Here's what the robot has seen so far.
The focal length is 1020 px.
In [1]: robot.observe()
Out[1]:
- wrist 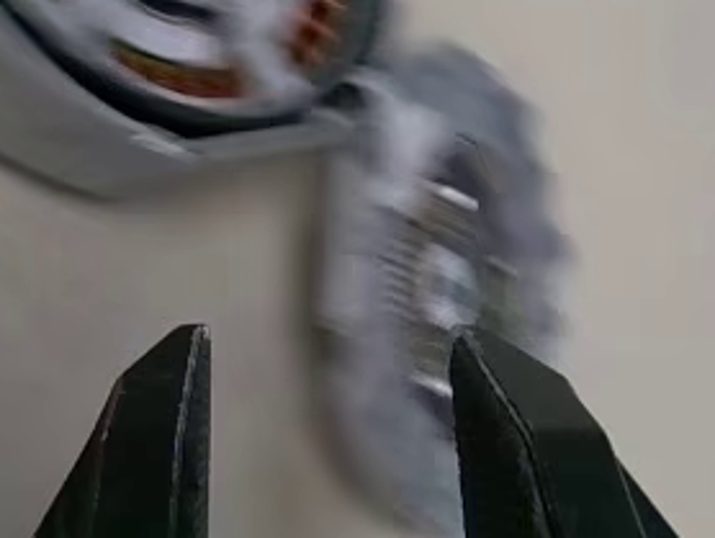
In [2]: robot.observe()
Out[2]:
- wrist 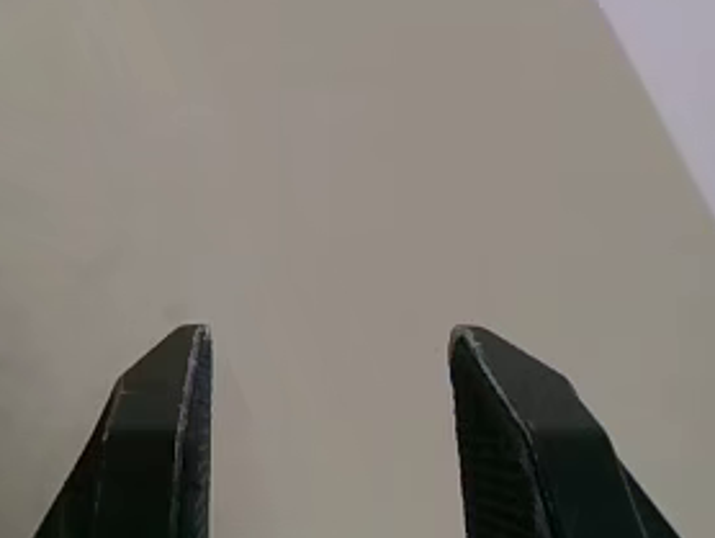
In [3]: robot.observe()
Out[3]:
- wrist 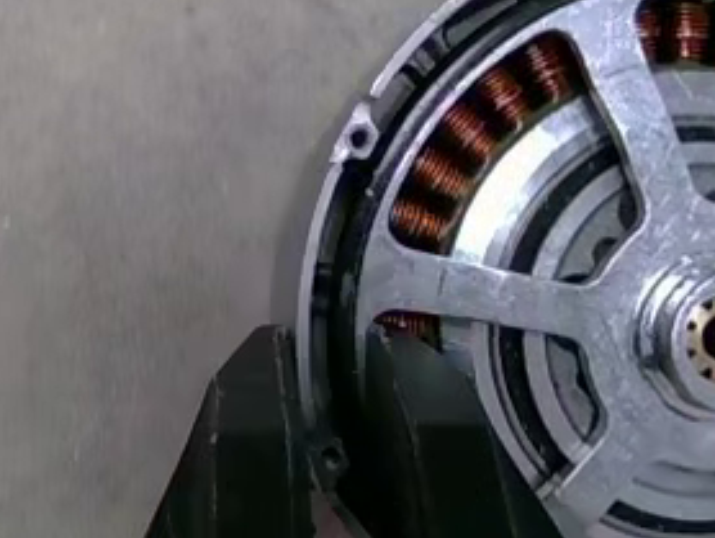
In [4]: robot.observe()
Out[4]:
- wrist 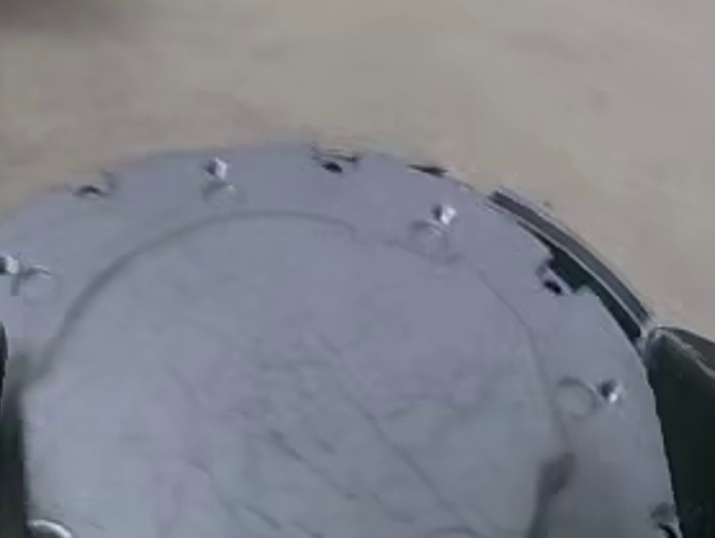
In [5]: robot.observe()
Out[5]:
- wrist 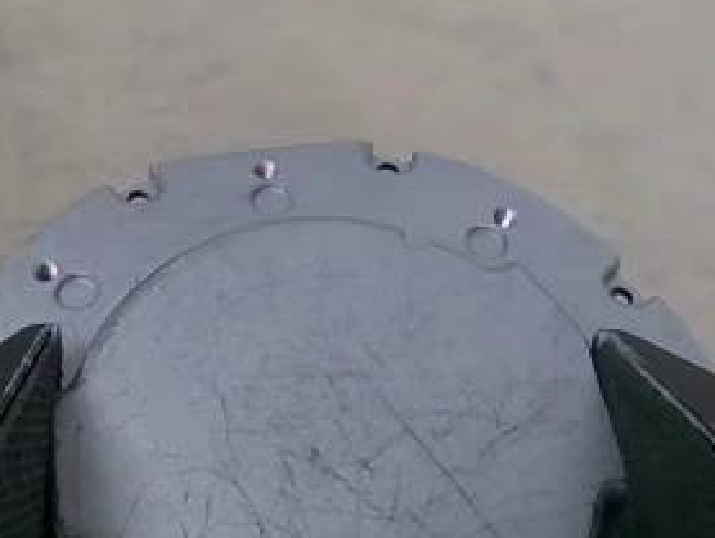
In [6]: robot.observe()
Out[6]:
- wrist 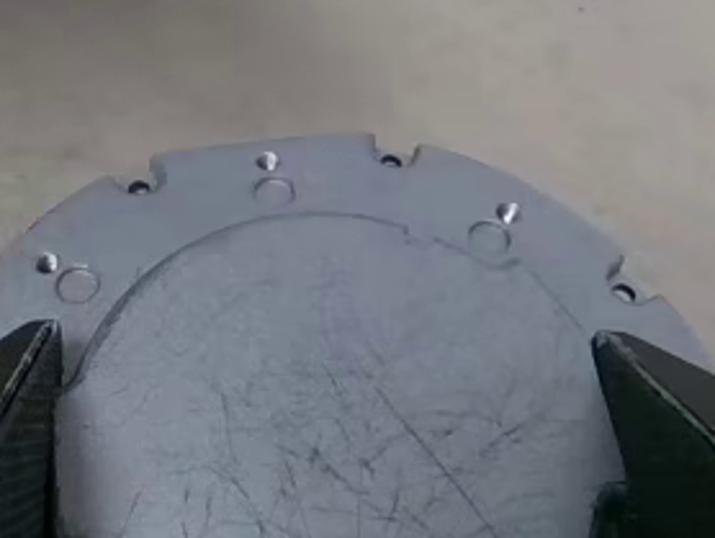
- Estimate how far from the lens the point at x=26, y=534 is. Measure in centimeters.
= 8.4
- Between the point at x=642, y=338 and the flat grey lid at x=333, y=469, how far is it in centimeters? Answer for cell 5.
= 3.8
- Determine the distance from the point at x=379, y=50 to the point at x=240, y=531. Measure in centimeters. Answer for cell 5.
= 11.1
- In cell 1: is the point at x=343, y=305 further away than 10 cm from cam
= yes
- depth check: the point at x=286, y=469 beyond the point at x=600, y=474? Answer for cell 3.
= no
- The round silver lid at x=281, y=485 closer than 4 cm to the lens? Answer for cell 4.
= no
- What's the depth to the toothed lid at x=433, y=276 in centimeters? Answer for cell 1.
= 18.9
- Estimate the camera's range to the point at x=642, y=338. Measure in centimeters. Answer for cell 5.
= 11.4
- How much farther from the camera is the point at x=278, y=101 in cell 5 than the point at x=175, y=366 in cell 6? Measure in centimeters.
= 7.3
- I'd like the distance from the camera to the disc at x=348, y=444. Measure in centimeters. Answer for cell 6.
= 9.9
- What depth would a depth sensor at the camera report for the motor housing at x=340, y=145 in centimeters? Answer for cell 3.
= 10.3
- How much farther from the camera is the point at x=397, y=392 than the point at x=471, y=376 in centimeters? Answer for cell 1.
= 7.9
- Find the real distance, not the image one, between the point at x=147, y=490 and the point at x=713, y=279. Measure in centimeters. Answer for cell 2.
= 52.8
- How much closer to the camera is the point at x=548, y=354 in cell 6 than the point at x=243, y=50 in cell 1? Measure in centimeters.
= 4.3
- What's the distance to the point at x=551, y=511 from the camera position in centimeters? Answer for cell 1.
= 7.7
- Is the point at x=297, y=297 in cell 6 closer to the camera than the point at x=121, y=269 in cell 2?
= yes
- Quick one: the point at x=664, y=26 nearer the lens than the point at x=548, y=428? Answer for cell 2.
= no
